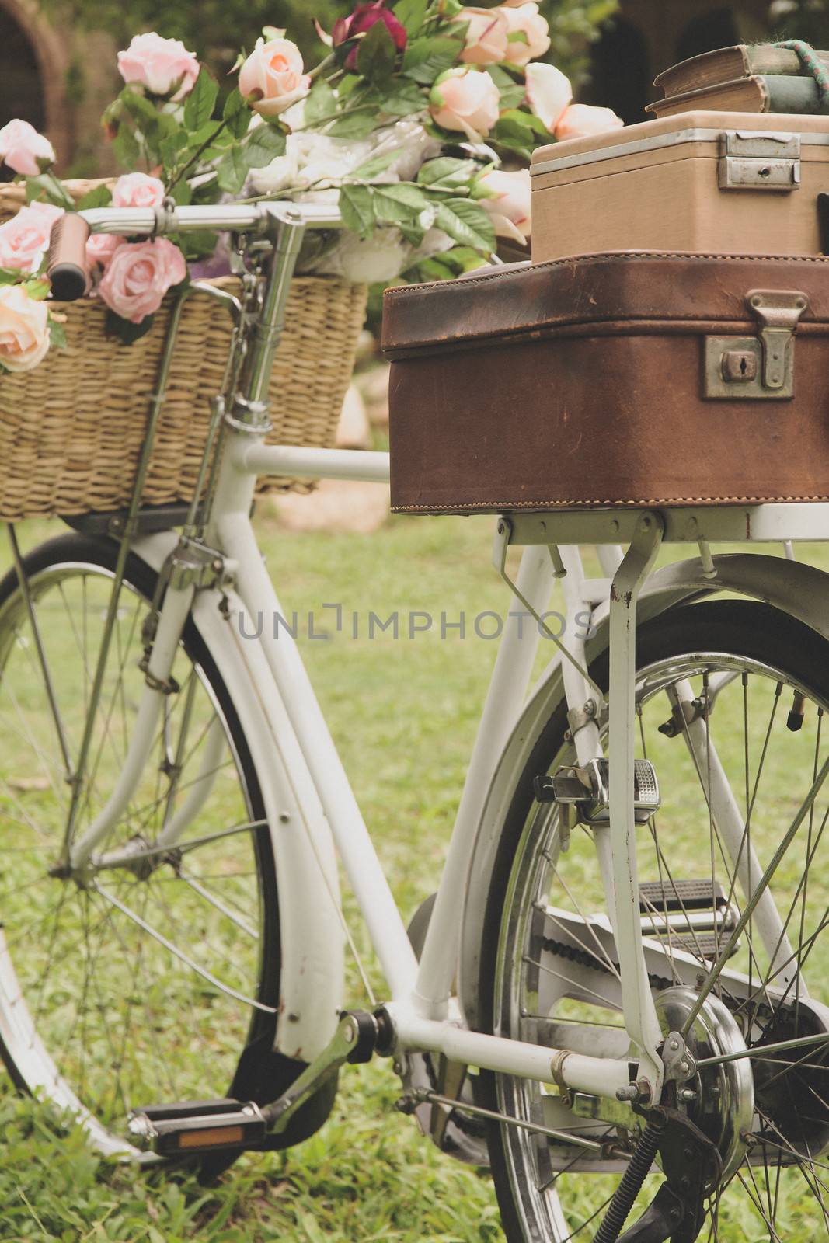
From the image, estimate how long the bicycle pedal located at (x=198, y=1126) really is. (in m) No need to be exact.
approx. 0.1m
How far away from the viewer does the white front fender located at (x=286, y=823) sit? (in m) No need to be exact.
approx. 1.9m
